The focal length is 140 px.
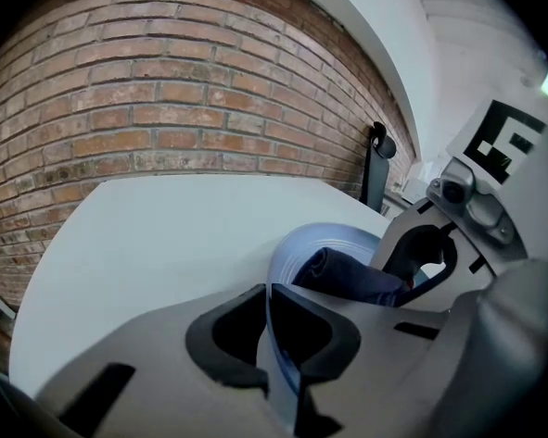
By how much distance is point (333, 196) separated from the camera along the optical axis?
47.5 centimetres

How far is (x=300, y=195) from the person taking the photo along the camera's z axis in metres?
0.400

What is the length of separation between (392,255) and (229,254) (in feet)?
0.571

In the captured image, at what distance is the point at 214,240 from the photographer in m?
0.180

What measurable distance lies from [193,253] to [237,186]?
0.237 metres

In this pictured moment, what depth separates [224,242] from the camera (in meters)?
0.183

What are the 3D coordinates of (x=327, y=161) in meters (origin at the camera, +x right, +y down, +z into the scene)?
(0.263, -0.279, 0.632)

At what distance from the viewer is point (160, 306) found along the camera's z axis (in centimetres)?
9.2

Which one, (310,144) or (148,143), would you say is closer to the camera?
(148,143)

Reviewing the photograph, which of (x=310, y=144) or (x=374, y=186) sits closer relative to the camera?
(x=310, y=144)

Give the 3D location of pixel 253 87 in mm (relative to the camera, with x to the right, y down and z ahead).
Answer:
(-53, -372, 304)

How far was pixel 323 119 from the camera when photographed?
0.485m

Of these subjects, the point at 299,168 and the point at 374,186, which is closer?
the point at 299,168

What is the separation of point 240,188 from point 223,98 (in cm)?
25.2

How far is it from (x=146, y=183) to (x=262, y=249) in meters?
0.321

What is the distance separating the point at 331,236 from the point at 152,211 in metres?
0.290

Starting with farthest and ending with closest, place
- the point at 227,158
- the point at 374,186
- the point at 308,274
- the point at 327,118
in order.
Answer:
the point at 374,186, the point at 327,118, the point at 227,158, the point at 308,274

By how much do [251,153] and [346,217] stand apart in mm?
341

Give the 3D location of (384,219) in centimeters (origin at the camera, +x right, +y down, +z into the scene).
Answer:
(38.4, 0.4, 42.0)

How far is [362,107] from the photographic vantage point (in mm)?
551

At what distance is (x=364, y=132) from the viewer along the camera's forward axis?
2.192 feet

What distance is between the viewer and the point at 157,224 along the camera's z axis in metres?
0.169

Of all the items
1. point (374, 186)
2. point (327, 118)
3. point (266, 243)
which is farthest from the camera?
point (374, 186)
